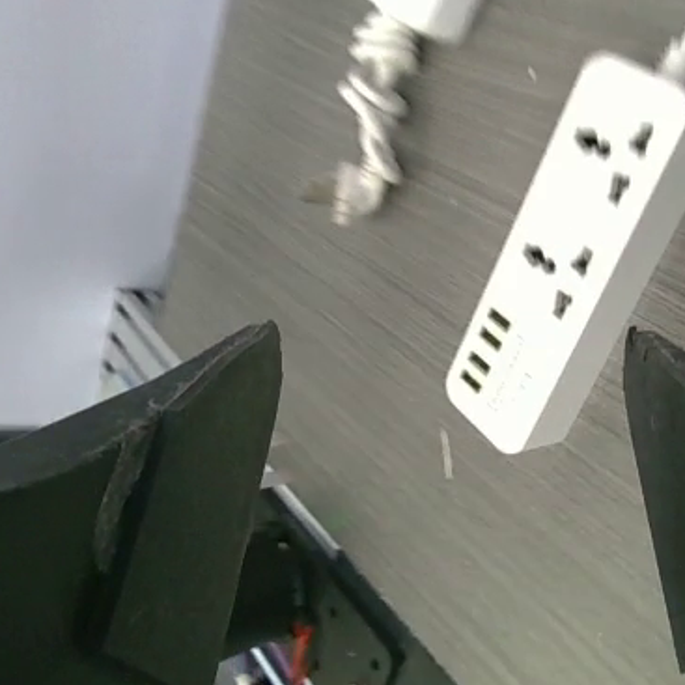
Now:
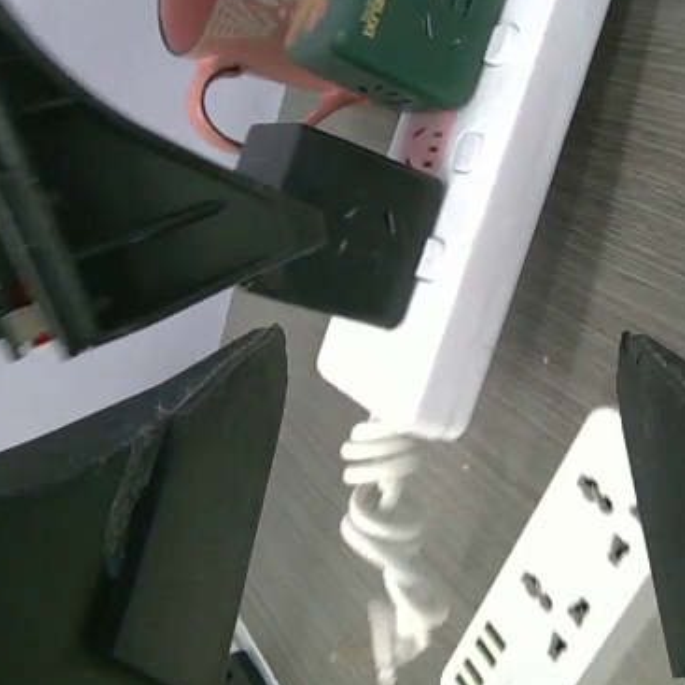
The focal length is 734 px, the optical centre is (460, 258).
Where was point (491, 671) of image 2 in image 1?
[497, 353]
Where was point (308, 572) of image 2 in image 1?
[304, 349]
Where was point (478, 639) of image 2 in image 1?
[482, 328]
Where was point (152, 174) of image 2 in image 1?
out of view
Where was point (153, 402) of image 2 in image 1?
on the gripper
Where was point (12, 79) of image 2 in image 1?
moved
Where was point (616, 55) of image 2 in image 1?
out of view
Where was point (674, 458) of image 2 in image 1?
on the gripper
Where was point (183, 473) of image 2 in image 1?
on the gripper
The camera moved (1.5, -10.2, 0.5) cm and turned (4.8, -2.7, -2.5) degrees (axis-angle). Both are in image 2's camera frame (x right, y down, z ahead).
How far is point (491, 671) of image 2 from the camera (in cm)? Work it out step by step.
Match in image 1: (497, 353)
Lens distortion: small
Corrected for the turn = (497, 353) rotated by (-4.8, 2.7, 2.5) degrees = (527, 419)
Shift in y = 419 - 671 = -252 px
Pixels from centre = 419 - 258 = 161 px
Depth = (focal length * move down - pixels from centre * move ahead) / shift = (734 * (-10.2) - 161 * 0.5) / (-252) = (-7486.8 - 80.5) / (-252) = -7567.3 / (-252) = 30.0 cm
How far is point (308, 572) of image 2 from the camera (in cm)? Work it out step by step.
Match in image 1: (304, 349)
Lens distortion: small
Corrected for the turn = (304, 349) rotated by (-4.8, 2.7, 2.5) degrees = (333, 405)
Shift in y = 405 - 572 = -167 px
Pixels from centre = 405 - 258 = 147 px
Depth = (focal length * move down - pixels from centre * move ahead) / shift = (734 * (-10.2) - 147 * 0.5) / (-167) = (-7486.8 - 73.5) / (-167) = -7560.3 / (-167) = 45.3 cm
